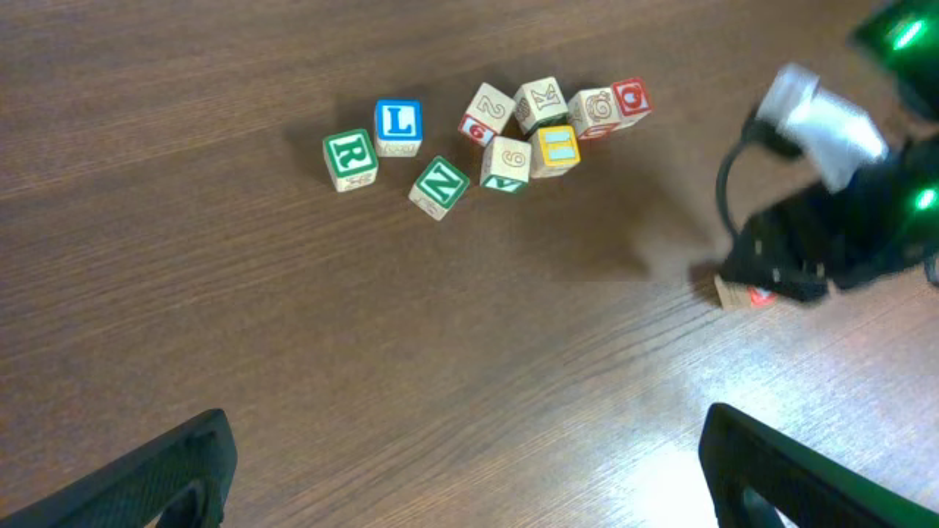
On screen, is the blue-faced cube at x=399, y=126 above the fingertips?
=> yes
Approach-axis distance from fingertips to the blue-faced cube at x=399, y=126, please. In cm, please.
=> 27.0
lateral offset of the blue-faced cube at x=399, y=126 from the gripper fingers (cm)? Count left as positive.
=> +4.9
